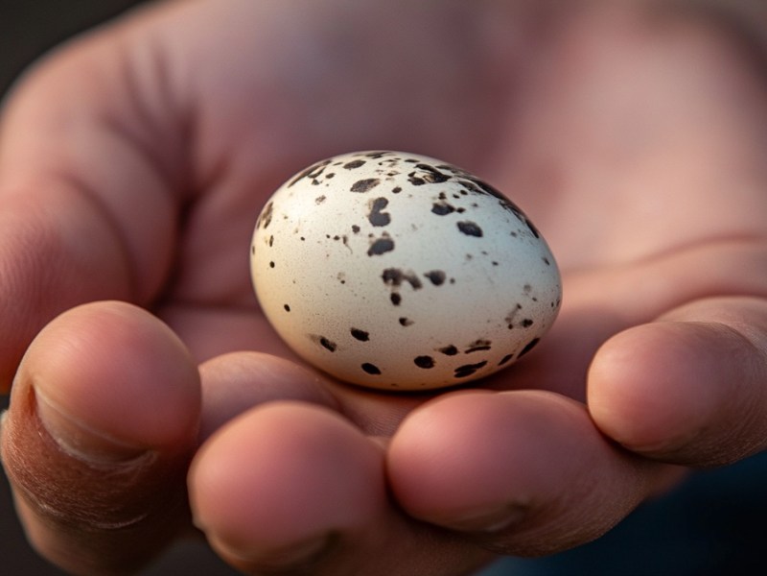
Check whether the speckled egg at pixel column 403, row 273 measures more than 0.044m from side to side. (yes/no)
no
